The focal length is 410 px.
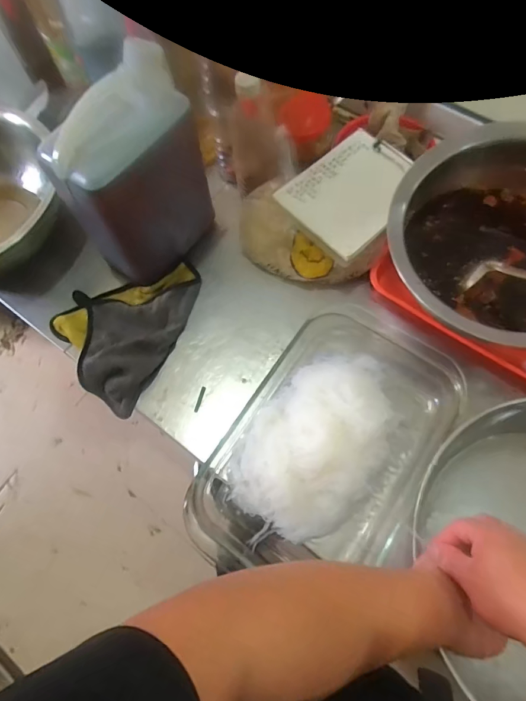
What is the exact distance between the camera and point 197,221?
66.8 centimetres

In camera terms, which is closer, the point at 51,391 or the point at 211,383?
the point at 211,383

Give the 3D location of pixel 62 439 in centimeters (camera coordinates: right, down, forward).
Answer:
(-68.6, 30.5, 139.5)

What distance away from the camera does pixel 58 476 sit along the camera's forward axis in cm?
135.4

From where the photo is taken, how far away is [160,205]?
22.98 inches

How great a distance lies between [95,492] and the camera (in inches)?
52.48

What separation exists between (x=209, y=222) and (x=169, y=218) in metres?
0.102

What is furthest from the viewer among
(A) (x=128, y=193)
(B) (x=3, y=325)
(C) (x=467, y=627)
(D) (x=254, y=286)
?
(B) (x=3, y=325)

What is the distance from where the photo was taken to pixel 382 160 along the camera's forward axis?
65.8cm

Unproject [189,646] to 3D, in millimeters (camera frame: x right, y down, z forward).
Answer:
(-39, 159, 219)

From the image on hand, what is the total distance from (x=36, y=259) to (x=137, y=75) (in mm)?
366

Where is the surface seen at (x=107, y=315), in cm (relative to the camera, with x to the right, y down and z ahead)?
(-24.9, -5.5, 65.1)

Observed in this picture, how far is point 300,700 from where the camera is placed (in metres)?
0.260

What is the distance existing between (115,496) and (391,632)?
1200 mm

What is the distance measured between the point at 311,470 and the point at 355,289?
0.309 metres

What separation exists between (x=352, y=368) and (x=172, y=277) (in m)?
0.329

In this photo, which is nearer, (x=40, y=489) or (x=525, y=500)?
(x=525, y=500)

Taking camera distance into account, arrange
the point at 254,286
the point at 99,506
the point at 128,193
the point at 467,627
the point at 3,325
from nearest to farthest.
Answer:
the point at 467,627
the point at 128,193
the point at 254,286
the point at 99,506
the point at 3,325

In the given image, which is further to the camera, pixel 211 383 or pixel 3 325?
pixel 3 325

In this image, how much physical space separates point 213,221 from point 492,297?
17.84 inches

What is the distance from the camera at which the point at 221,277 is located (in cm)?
68.4

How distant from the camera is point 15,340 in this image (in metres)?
1.504

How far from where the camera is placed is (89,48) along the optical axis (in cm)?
67.3
